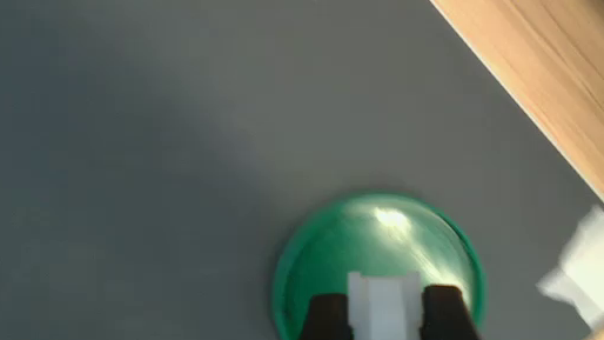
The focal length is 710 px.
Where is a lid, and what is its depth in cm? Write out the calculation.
Pixel: (328, 261)
Edges: (274, 283), (472, 246)
Size in pixels = √((472 - 274)² + (283 - 246)²) = 201 px
Actual size ≈ 8.4 cm
Depth = focal length · actual size / size in pixels = 710 · 8.4 / 201 = 29.7 cm
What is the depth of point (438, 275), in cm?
30.2
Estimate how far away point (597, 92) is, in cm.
31.0
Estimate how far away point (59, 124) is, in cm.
27.8
